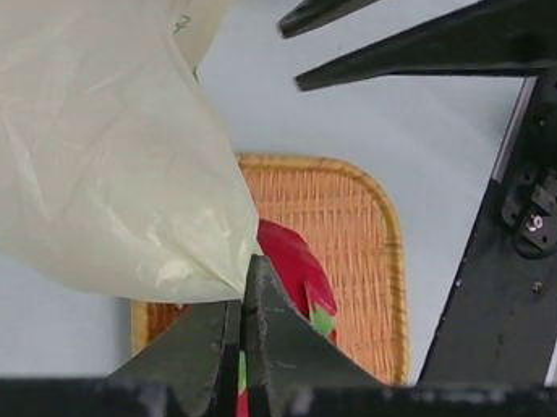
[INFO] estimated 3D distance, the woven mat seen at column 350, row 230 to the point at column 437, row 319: 4.4 inches
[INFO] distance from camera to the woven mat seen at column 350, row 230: 18.2 inches
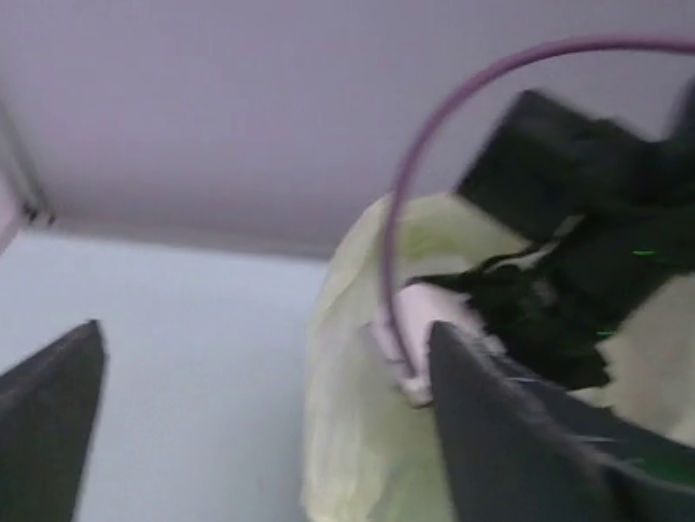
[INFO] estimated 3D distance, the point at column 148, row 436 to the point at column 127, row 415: 1.4 inches
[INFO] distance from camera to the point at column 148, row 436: 24.0 inches
